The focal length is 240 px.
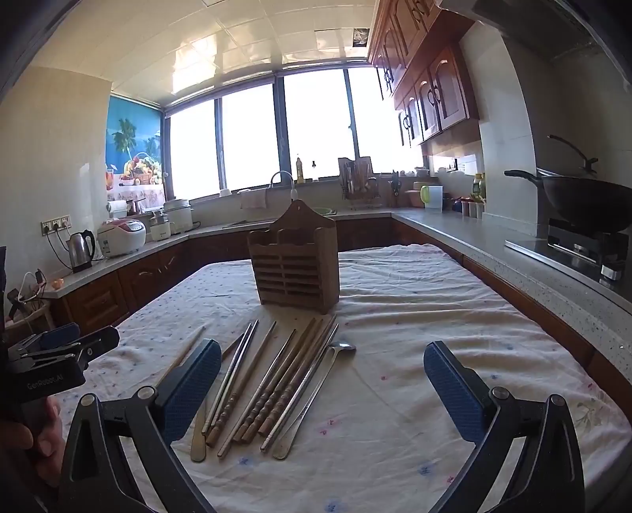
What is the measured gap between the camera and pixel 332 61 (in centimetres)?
165.0

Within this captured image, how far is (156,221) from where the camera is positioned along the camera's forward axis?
4.798 ft

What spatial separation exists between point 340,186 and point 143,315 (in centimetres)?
175.0

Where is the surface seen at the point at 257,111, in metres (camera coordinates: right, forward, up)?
(-0.607, 1.907, 1.531)

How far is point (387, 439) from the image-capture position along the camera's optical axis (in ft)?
0.512

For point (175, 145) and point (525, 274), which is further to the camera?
point (175, 145)

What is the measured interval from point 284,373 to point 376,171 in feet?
6.804

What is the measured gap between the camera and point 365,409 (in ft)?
0.633

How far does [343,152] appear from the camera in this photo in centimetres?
197.8

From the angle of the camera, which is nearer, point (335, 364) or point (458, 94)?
point (335, 364)

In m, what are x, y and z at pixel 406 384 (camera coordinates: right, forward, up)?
(0.085, 0.214, -0.113)

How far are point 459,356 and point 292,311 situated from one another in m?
0.271

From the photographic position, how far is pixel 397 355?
10.29 inches

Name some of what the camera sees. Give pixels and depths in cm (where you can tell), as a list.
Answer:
- wok (585,205)
- wooden slatted utensil holder (295,268): 38.7 cm
- spoon (316,389): 22.4 cm

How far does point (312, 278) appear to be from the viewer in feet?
1.241

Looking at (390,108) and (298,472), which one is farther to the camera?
(390,108)

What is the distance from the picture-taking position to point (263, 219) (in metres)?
1.948

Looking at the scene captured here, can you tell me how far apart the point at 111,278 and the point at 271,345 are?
1.091 m
